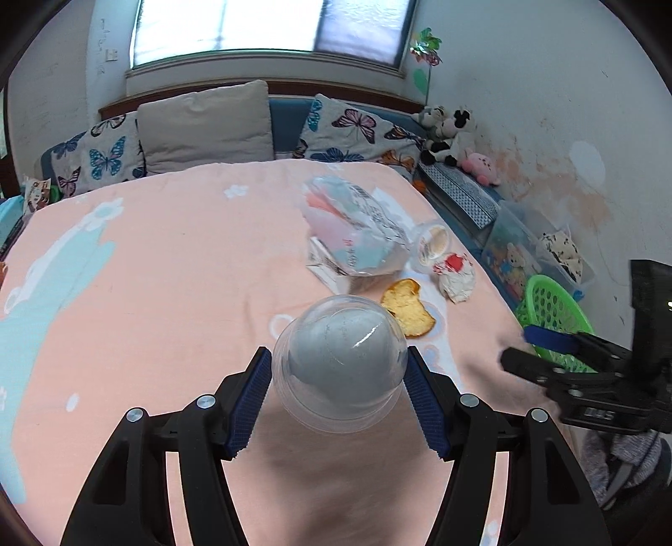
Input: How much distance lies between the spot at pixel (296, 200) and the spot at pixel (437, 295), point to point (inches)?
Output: Around 9.8 inches.
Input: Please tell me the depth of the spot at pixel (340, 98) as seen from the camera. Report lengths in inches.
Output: Around 47.8 inches.
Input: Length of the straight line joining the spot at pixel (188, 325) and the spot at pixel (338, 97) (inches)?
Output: Around 59.5 inches.
